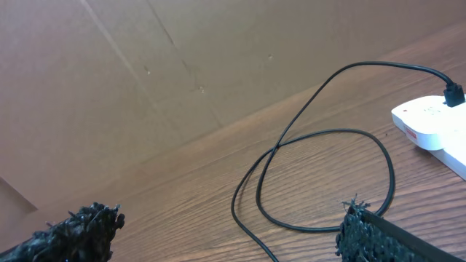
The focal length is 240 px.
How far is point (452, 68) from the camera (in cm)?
38.7
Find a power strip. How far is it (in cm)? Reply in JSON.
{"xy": [431, 122], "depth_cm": 25.1}
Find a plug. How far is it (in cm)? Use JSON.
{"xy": [453, 93], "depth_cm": 23.6}
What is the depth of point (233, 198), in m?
0.38
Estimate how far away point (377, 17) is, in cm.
51.3
